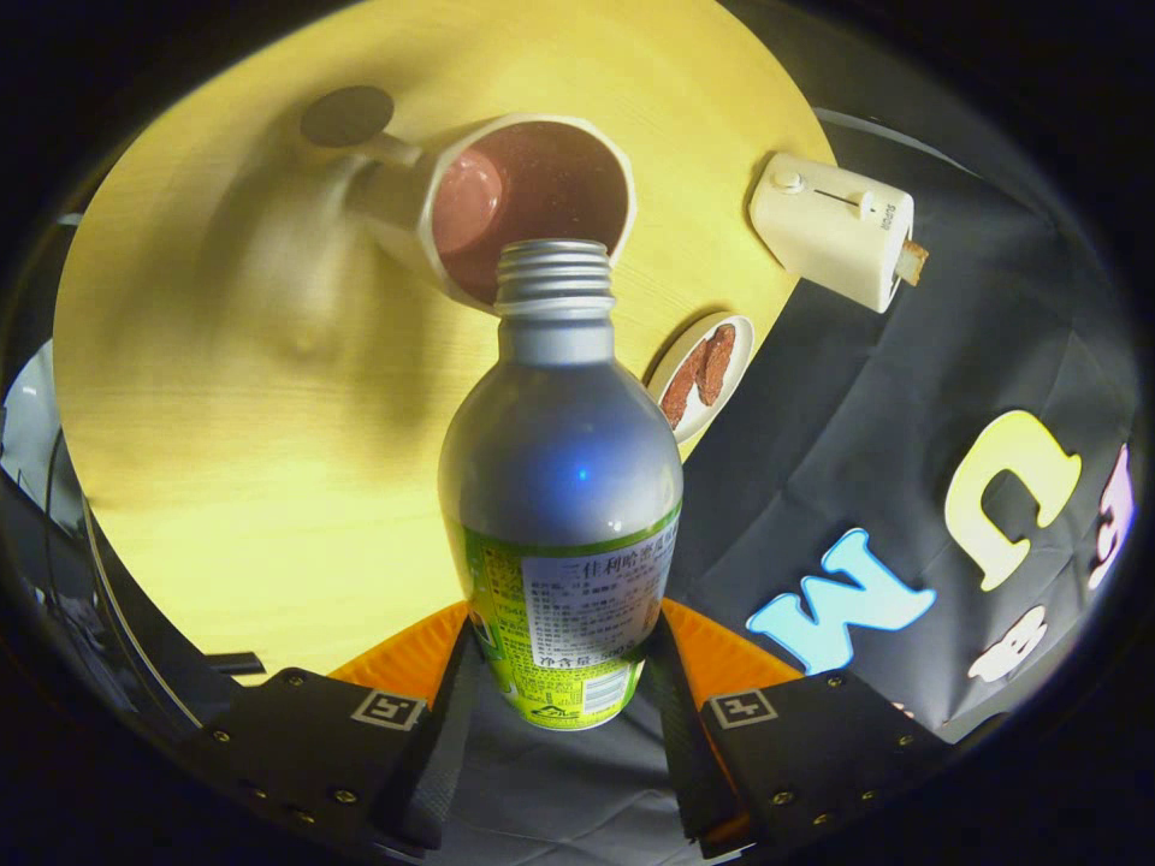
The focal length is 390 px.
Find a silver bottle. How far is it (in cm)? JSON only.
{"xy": [560, 458], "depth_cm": 7.7}
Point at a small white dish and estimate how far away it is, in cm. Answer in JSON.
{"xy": [698, 416], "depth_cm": 52.9}
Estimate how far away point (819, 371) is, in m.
0.590
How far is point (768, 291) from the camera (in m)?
0.461
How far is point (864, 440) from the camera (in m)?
0.547
